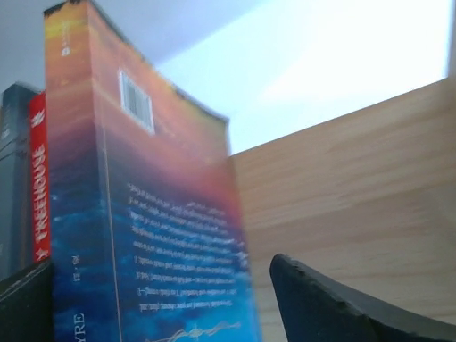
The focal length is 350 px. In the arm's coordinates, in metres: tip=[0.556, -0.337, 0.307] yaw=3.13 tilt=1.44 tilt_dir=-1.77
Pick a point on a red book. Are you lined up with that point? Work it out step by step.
Red book: pixel (37, 109)
Going straight down, the gripper lands at: (164, 264)
Offset right in the picture: about -0.049 m
Offset up in the picture: about 0.076 m
Picture right, in the arm's axes = (cos(yaw), sin(yaw)) = (cos(3.13), sin(3.13)) = (-1.000, 0.012)
Picture up, in the arm's axes = (-sin(yaw), cos(yaw)) = (-0.012, -1.000)
Move = offset right * picture right + offset up * picture up = -0.049 * (-1.000, 0.012) + 0.076 * (-0.012, -1.000) = (0.048, -0.077) m
New position = tip + move = (0.556, -0.337) + (0.048, -0.077) = (0.604, -0.414) m
Length of the move = sqrt(0.048^2 + (-0.077)^2) = 0.091 m
Lined up (within 0.02 m)? 0.091 >= 0.02, so no
